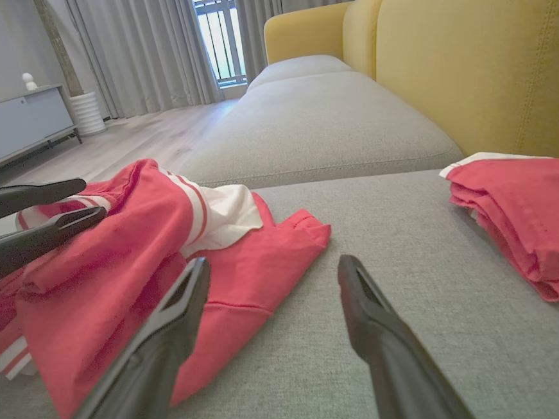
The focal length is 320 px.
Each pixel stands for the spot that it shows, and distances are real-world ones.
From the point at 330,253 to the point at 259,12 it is 3.57 m.
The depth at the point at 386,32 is 1.21 m.
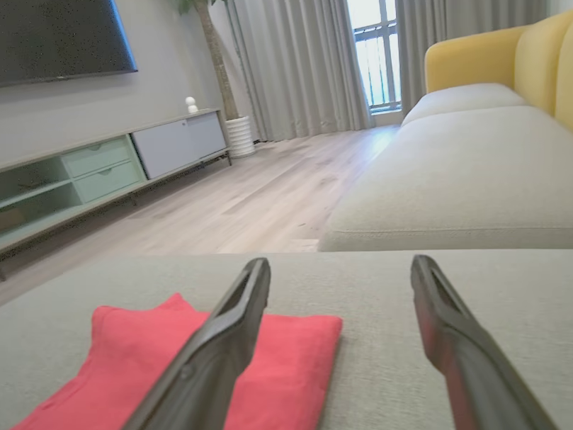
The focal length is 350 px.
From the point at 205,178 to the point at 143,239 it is 1.17 m.
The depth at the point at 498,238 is 0.47 m.
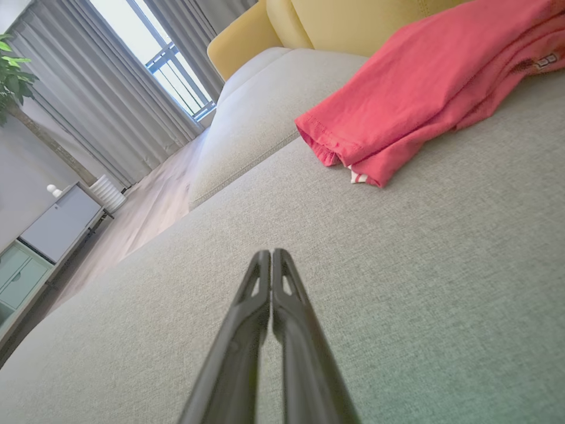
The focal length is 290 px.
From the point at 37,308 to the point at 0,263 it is 0.51 m.
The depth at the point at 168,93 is 3.46 m.
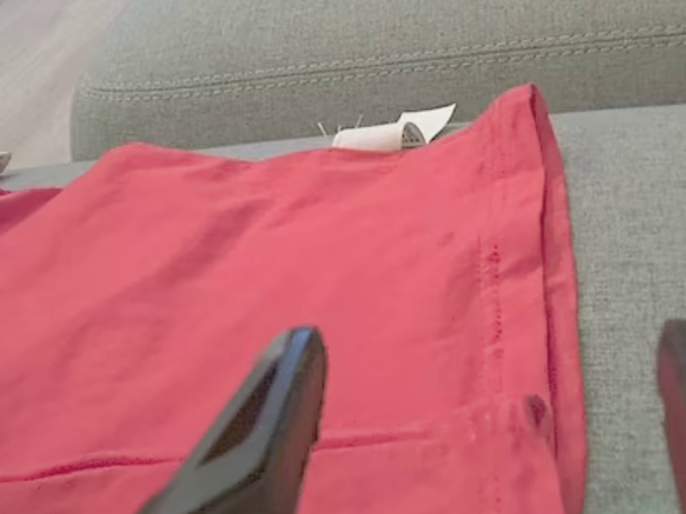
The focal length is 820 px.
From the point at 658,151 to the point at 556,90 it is 0.16 m.
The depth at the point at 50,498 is 0.19 m.
